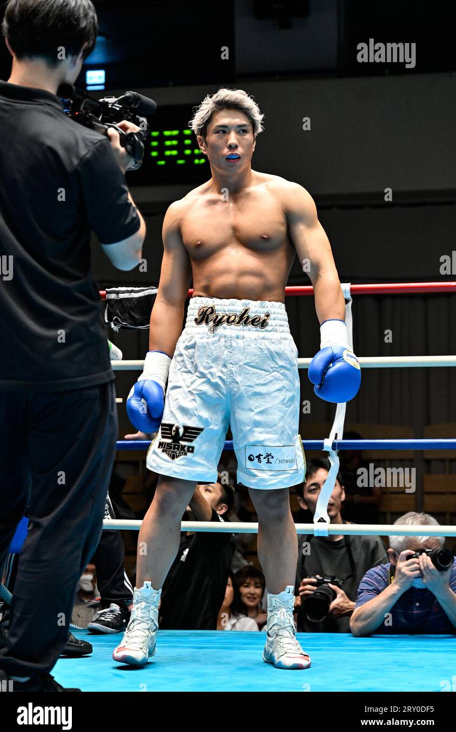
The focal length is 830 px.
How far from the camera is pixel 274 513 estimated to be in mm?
1712

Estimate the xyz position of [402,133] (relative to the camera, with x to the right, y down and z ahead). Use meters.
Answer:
(0.99, -1.32, 4.70)

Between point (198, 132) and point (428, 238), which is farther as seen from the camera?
point (428, 238)

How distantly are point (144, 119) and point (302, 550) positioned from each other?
1476 millimetres

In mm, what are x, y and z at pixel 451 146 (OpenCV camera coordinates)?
(1261, -1238, 4674)

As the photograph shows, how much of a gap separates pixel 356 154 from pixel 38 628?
4.08m

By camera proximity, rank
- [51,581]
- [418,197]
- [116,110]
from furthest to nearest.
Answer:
[418,197] > [116,110] > [51,581]

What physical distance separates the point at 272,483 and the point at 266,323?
33cm

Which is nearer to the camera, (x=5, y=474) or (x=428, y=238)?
(x=5, y=474)

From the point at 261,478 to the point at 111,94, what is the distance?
13.1 feet

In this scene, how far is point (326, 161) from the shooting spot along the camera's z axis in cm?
480

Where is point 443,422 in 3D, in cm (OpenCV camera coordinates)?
(134, 35, 515)

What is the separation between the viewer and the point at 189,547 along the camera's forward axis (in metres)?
2.37

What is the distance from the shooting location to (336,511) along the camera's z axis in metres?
2.57

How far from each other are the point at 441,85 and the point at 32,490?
4162 mm

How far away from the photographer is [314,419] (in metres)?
5.23

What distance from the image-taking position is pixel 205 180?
4.90 m

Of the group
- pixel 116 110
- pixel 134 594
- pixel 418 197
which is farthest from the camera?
pixel 418 197

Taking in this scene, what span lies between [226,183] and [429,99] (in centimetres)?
324

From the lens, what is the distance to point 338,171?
4794 millimetres

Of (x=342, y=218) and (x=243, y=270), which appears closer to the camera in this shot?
(x=243, y=270)

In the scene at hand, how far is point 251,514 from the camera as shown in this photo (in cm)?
434

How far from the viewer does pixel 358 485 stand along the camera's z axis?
4.18 meters
